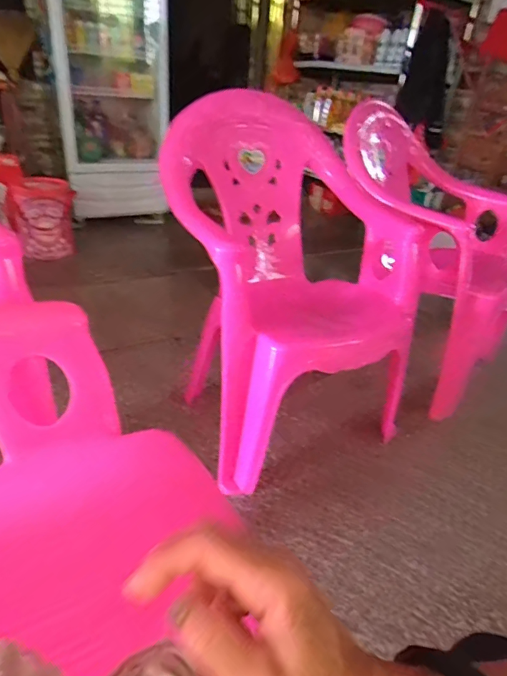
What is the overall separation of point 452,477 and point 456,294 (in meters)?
0.52

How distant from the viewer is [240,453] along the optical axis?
3.761 ft

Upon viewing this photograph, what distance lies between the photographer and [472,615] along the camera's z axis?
0.97 meters

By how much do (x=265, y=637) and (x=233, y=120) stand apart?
1297 millimetres

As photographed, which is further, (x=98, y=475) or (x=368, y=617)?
(x=368, y=617)

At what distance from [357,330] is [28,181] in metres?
1.98

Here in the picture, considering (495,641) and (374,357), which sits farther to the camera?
(374,357)

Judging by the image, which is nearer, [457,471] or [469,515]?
[469,515]

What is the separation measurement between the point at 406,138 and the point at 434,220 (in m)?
0.58

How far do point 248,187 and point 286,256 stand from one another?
232mm

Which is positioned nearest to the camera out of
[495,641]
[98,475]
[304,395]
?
[495,641]

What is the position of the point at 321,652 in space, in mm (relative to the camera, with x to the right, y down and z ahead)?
(32, 146, 221)

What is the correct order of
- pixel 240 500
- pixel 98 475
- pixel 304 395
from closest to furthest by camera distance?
pixel 98 475
pixel 240 500
pixel 304 395

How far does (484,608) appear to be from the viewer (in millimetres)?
991

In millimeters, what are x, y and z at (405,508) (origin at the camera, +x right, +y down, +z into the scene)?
(381, 427, 1193)

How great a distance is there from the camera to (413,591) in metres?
1.01

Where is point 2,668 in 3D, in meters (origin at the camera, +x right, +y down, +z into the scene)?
(-0.127, 0.168, 0.241)

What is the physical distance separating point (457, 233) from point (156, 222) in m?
1.90

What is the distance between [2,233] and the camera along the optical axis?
0.93 metres

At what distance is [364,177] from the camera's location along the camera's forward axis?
145.0 cm

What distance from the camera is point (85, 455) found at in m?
0.70

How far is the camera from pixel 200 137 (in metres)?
1.25

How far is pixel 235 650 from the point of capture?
221 mm
